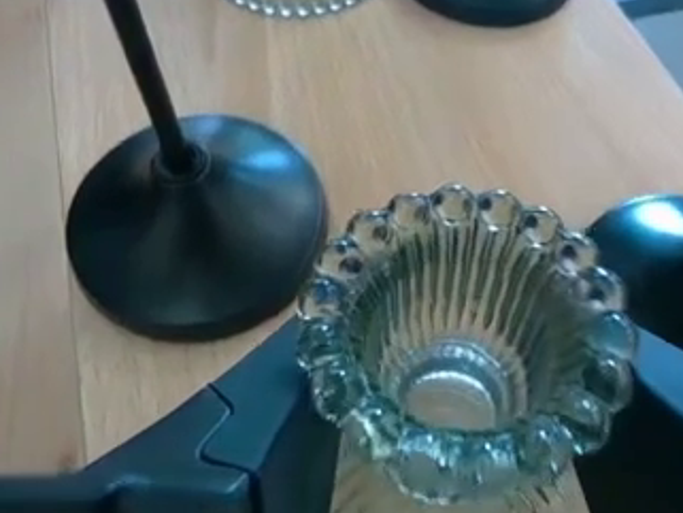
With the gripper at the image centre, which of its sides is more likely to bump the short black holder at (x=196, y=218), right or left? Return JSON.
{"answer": "left"}
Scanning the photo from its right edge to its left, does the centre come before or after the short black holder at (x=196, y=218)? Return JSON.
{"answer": "before"}
